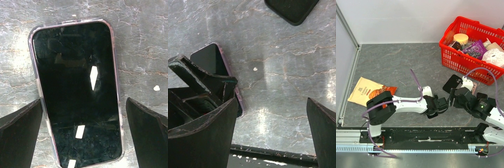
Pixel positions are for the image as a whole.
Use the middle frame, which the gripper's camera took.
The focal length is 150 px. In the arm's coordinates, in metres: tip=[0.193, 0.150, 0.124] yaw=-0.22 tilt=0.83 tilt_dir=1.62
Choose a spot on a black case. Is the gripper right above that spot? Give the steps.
Black case: at (292, 8)
Spot straight below the gripper: (290, 88)
Offset right in the picture: about 0.003 m
Offset up in the picture: about 0.129 m
Picture right, in the arm's axes = (cos(yaw), sin(yaw)) = (cos(-0.22), sin(-0.22)) = (0.976, -0.218)
Picture up, in the arm's axes = (-sin(yaw), cos(yaw)) = (0.218, 0.976)
Move = offset right * picture right + offset up * picture up = 0.003 * (0.976, -0.218) + 0.129 * (0.218, 0.976) = (0.031, 0.125) m
Goal = tip + move = (0.193, 0.150) + (0.031, 0.125) = (0.224, 0.275) m
Length of the move = sqrt(0.031^2 + 0.125^2) = 0.129 m
Lined up (within 0.02 m)? 0.129 >= 0.02, so no
